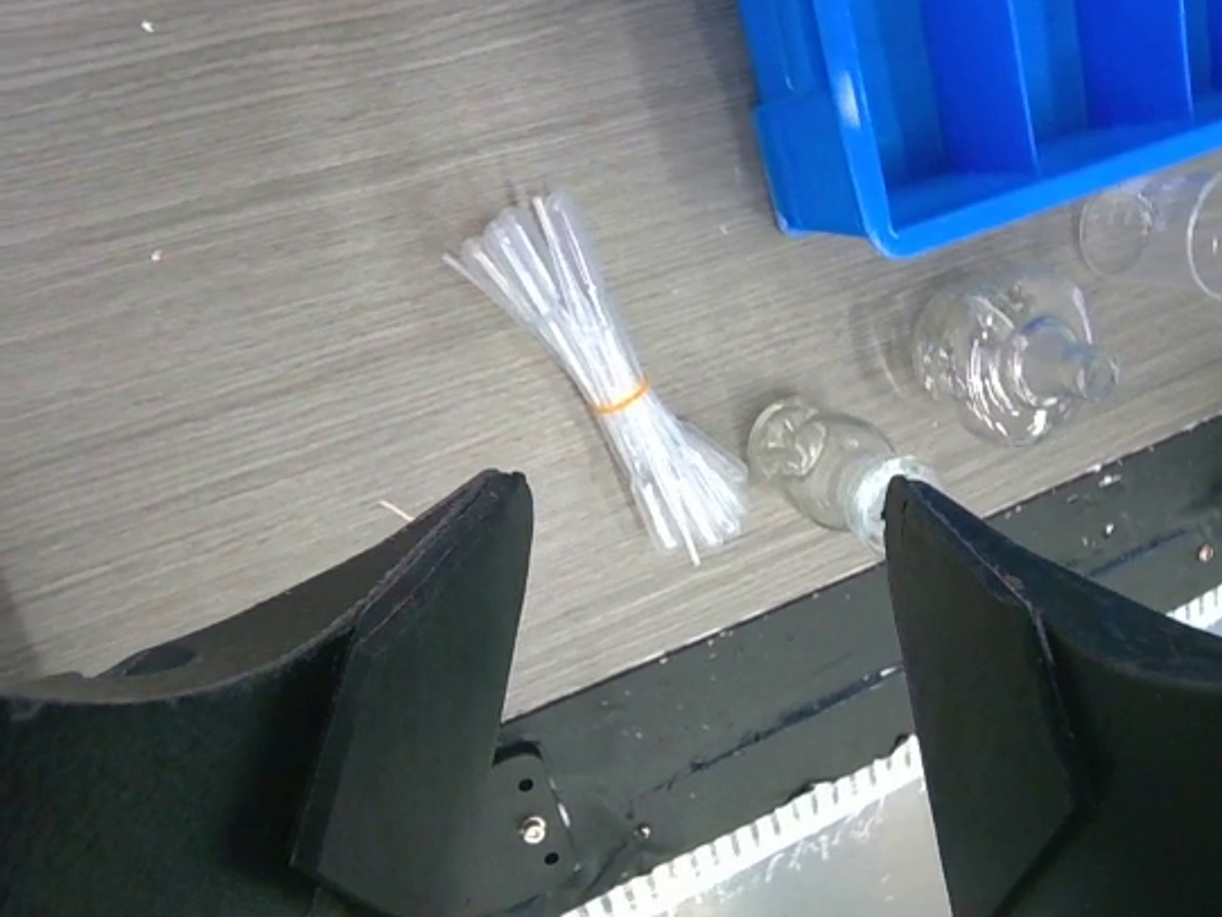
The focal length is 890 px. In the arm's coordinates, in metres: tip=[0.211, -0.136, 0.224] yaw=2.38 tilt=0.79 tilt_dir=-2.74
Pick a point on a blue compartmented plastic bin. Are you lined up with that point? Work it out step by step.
Blue compartmented plastic bin: pixel (972, 64)
Going straight down, the gripper lands at: (508, 341)
Gap right in the picture ≈ 0.181 m
Gap up in the picture ≈ 0.109 m
Picture right, in the arm's axes = (cos(yaw), sin(yaw)) = (cos(2.38), sin(2.38)) = (-0.724, 0.690)
Picture up, in the arm's axes = (-sin(yaw), cos(yaw)) = (-0.690, -0.724)
Move = gap right × picture right + gap up × picture up = 0.181 × (-0.724, 0.690) + 0.109 × (-0.690, -0.724) = (-0.206, 0.046) m
Goal = tip + move = (0.211, -0.136) + (-0.206, 0.046) = (0.005, -0.090) m
Distance to move = √((-0.206)² + 0.046²) = 0.211 m
Lined up (within 0.02 m)? 0.211 ≥ 0.02, so no
